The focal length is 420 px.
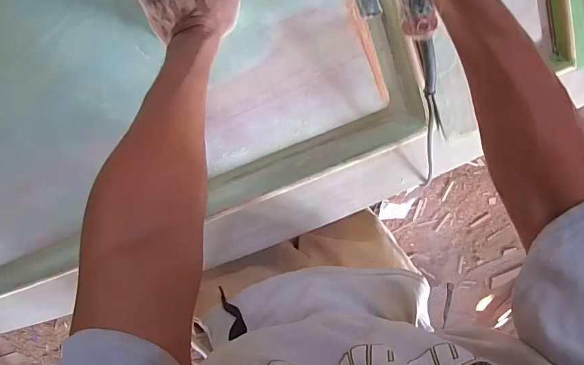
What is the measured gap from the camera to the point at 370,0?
0.442 metres

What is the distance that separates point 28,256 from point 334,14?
0.655 meters

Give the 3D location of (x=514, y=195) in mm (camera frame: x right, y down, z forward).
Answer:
(189, 15, 324)

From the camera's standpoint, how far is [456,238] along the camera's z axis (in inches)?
71.90

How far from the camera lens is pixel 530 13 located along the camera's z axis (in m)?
0.523

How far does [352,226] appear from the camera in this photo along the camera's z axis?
0.797 meters

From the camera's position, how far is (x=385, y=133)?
1.956ft

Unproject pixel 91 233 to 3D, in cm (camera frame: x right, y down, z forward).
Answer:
(-15.1, 4.2, 28.7)

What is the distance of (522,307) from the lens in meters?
0.284

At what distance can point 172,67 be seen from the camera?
16.45 inches

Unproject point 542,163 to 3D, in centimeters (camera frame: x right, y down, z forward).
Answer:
(20.0, -1.0, 29.5)

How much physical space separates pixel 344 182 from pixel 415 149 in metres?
0.117

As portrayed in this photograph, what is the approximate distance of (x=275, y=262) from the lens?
719 mm

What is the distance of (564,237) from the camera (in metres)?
0.273
